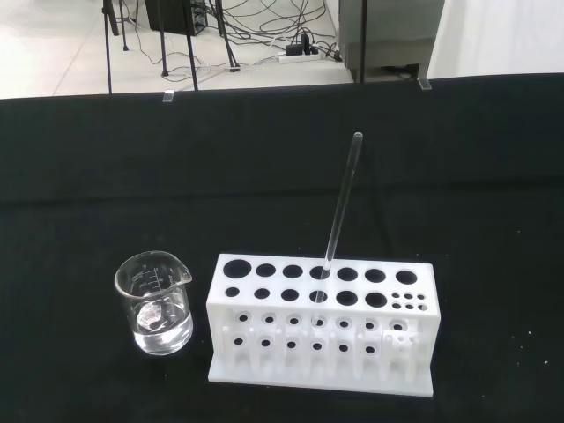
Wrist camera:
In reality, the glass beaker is 61 mm wide.
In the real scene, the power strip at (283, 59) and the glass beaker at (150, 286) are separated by 2518 mm, point to point.
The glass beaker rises 101 mm from the work surface.
